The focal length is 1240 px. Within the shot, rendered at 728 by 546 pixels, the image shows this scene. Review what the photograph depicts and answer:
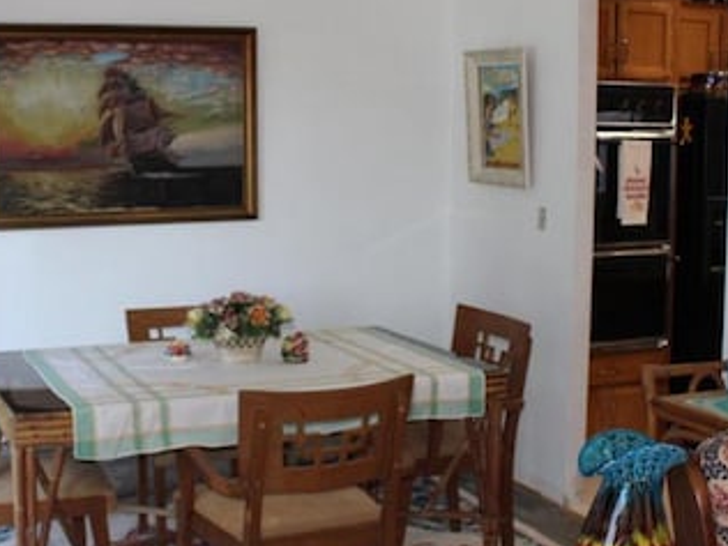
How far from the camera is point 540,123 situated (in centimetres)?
519

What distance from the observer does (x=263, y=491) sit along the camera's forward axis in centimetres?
329

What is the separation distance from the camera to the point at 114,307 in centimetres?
542

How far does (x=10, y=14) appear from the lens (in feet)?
16.8

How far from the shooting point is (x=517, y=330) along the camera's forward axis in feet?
13.8

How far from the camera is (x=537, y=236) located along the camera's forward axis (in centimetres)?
524

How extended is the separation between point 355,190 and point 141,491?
1.89 m

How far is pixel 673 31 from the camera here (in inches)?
212

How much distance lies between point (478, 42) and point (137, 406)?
9.39 feet

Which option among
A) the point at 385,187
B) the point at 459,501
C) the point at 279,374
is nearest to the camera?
the point at 279,374

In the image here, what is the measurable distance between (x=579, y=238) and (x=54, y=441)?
243 centimetres

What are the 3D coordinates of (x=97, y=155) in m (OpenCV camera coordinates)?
(-1.14, -0.50, 5.30)

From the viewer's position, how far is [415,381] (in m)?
3.76

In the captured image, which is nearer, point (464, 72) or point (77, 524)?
point (77, 524)

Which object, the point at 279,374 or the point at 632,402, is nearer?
the point at 279,374

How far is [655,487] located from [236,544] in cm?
140

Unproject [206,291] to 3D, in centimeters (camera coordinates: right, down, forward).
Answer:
(-71, 8, 559)

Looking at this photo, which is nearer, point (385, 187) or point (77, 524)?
point (77, 524)

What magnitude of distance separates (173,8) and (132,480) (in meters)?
2.05

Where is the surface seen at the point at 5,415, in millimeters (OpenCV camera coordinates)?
(-1002, 399, 3465)

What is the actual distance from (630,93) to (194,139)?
1887mm

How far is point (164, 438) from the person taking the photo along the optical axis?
3.49m

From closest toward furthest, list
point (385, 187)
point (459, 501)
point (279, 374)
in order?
point (279, 374)
point (459, 501)
point (385, 187)
